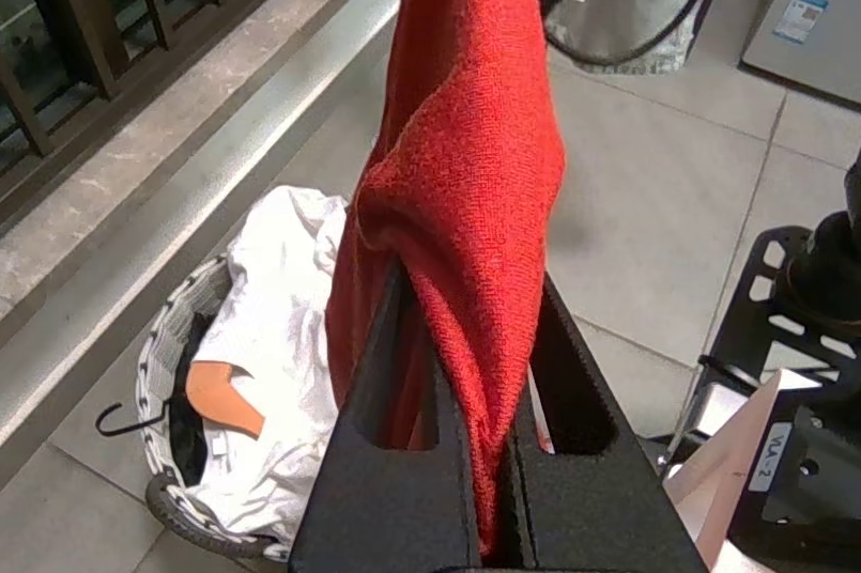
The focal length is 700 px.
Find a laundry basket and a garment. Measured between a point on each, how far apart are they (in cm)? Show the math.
Laundry basket: pixel (197, 299), depth ≈ 83.8 cm
Garment: pixel (267, 335), depth ≈ 79.1 cm
Offset across the image ≈ 10.2 cm
Depth offset = 83.8 - 79.1 = 4.7 cm
Straight-line distance = sqrt(offset across the image^2 + depth offset^2) = sqrt(10.2^2 + 4.7^2) = 11.2 cm
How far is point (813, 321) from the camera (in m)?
0.653
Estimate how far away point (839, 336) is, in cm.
64.7
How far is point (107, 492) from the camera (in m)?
1.026
